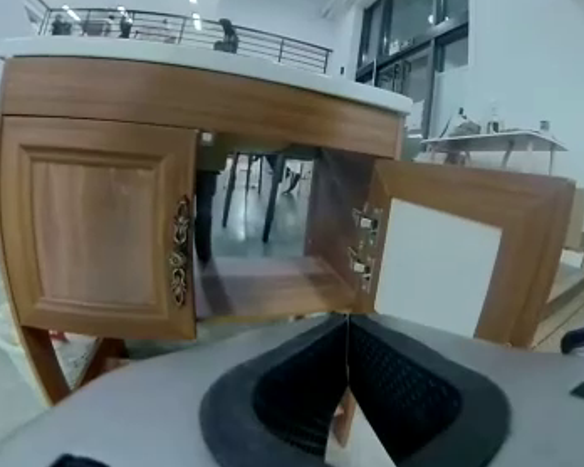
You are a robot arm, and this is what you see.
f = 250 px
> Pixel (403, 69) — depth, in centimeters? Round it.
342
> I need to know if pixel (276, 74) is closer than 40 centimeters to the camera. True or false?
True.
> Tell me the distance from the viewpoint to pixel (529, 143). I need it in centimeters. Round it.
109
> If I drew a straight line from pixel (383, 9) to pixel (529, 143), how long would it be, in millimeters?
4863
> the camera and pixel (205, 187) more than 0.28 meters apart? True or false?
True.
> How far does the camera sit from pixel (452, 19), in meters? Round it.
2.22
